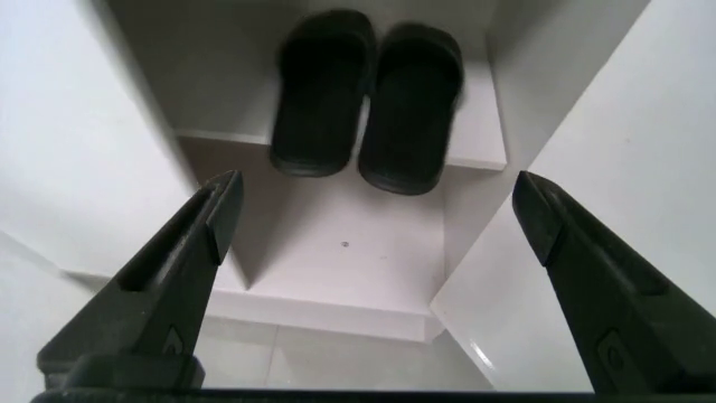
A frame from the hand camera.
### From the camera's point of view, is pixel (x=110, y=346) more than 3 centimeters away? Return a boolean.
true

### From the camera's point of view, is the bottom shelf at (x=347, y=256) more than 60 centimeters away? Return a boolean.
false

### From the camera's point of view, is pixel (x=525, y=17) more than 65 centimeters away? Return a boolean.
false

### From the camera's point of view, is pixel (x=499, y=92) more than 20 centimeters away? Return a boolean.
true

### From the camera's point of view, is pixel (x=131, y=315) more than 16 centimeters away? Return a boolean.
false

### From the camera's point of view, is pixel (x=346, y=272) more than 23 centimeters away? Return a boolean.
true

